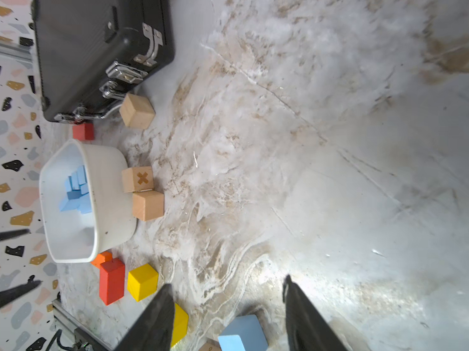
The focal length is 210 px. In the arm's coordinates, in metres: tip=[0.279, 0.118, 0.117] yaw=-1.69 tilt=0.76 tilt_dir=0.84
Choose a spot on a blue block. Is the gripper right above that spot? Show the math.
Blue block: pixel (245, 331)
Going straight down, the gripper lands at: (308, 233)
Offset right in the image ≈ -0.048 m
Offset up in the image ≈ -0.089 m
Image right, in the arm's axes = (cos(yaw), sin(yaw)) = (cos(-1.69), sin(-1.69)) = (-0.119, -0.993)
Image up, in the arm's axes = (-sin(yaw), cos(yaw)) = (0.993, -0.119)
Move = offset right × image right + offset up × image up = -0.048 × (-0.119, -0.993) + (-0.089) × (0.993, -0.119) = (-0.083, 0.058) m
New position = tip + move = (0.279, 0.118) + (-0.083, 0.058) = (0.196, 0.176) m
Distance to move = √((-0.083)² + 0.058²) = 0.101 m
Lined up (within 0.02 m)? 0.101 ≥ 0.02, so no
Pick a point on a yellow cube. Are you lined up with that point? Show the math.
Yellow cube: pixel (142, 281)
Going straight down, the gripper lands at: (308, 233)
Offset right in the image ≈ -0.211 m
Offset up in the image ≈ -0.099 m
Image right, in the arm's axes = (cos(yaw), sin(yaw)) = (cos(-1.69), sin(-1.69)) = (-0.119, -0.993)
Image up, in the arm's axes = (-sin(yaw), cos(yaw)) = (0.993, -0.119)
Move = offset right × image right + offset up × image up = -0.211 × (-0.119, -0.993) + (-0.099) × (0.993, -0.119) = (-0.073, 0.221) m
New position = tip + move = (0.279, 0.118) + (-0.073, 0.221) = (0.206, 0.339) m
Distance to move = √((-0.073)² + 0.221²) = 0.233 m
Lined up (within 0.02 m)? 0.233 ≥ 0.02, so no
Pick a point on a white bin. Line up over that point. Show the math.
White bin: pixel (110, 201)
Going straight down, the gripper lands at: (308, 233)
Offset right in the image ≈ -0.249 m
Offset up in the image ≈ 0.003 m
Image right, in the arm's axes = (cos(yaw), sin(yaw)) = (cos(-1.69), sin(-1.69)) = (-0.119, -0.993)
Image up, in the arm's axes = (-sin(yaw), cos(yaw)) = (0.993, -0.119)
Move = offset right × image right + offset up × image up = -0.249 × (-0.119, -0.993) + 0.003 × (0.993, -0.119) = (0.033, 0.247) m
New position = tip + move = (0.279, 0.118) + (0.033, 0.247) = (0.312, 0.365) m
Distance to move = √(0.033² + 0.247²) = 0.249 m
Lined up already (within 0.02 m)? 0.249 ≥ 0.02, so no
